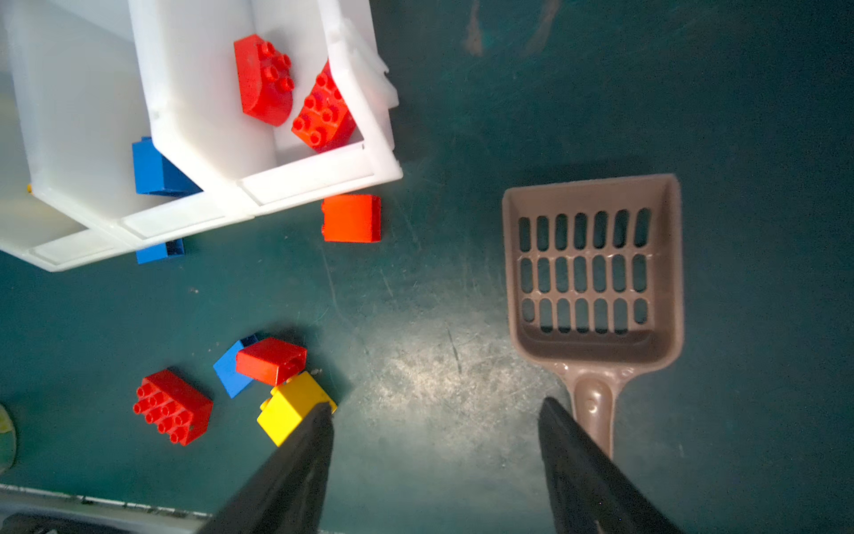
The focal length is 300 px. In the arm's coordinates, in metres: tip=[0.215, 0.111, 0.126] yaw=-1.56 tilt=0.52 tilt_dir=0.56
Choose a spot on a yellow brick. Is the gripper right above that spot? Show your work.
Yellow brick: at (298, 395)
Where the gripper would land: (473, 319)
Gap right in the picture ≈ -0.130 m
Gap up in the picture ≈ -0.058 m
Picture right, in the arm's axes = (cos(yaw), sin(yaw)) = (cos(-1.56), sin(-1.56)) = (0.011, -1.000)
Picture up, in the arm's axes = (-sin(yaw), cos(yaw)) = (1.000, 0.011)
Move = gap right · picture right + gap up · picture up = -0.130 · (0.011, -1.000) + (-0.058) · (1.000, 0.011) = (-0.059, 0.129) m
Target = tip + move = (0.215, 0.111) + (-0.059, 0.129) = (0.156, 0.240) m
Length of the move = √((-0.059)² + 0.129²) = 0.142 m
Lined up (within 0.02 m)? 0.142 ≥ 0.02, so no
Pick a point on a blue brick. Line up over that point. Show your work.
Blue brick: at (235, 381)
Where the gripper would land: (473, 319)
Gap right in the picture ≈ -0.195 m
Gap up in the picture ≈ -0.058 m
Picture right, in the arm's axes = (cos(yaw), sin(yaw)) = (cos(-1.56), sin(-1.56)) = (0.011, -1.000)
Picture up, in the arm's axes = (-sin(yaw), cos(yaw)) = (1.000, 0.011)
Move = gap right · picture right + gap up · picture up = -0.195 · (0.011, -1.000) + (-0.058) · (1.000, 0.011) = (-0.060, 0.194) m
Target = tip + move = (0.215, 0.111) + (-0.060, 0.194) = (0.155, 0.305) m
Length of the move = √((-0.060)² + 0.194²) = 0.203 m
Lined up before the move (within 0.02 m)? 0.203 ≥ 0.02, so no
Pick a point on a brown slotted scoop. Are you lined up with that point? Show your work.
Brown slotted scoop: at (594, 234)
Where the gripper would land: (473, 319)
Gap right in the picture ≈ 0.074 m
Gap up in the picture ≈ 0.055 m
Picture right, in the arm's axes = (cos(yaw), sin(yaw)) = (cos(-1.56), sin(-1.56)) = (0.011, -1.000)
Picture up, in the arm's axes = (-sin(yaw), cos(yaw)) = (1.000, 0.011)
Move = gap right · picture right + gap up · picture up = 0.074 · (0.011, -1.000) + 0.055 · (1.000, 0.011) = (0.056, -0.073) m
Target = tip + move = (0.215, 0.111) + (0.056, -0.073) = (0.271, 0.038) m
Length of the move = √(0.056² + (-0.073)²) = 0.092 m
Lined up (within 0.02 m)? 0.092 ≥ 0.02, so no
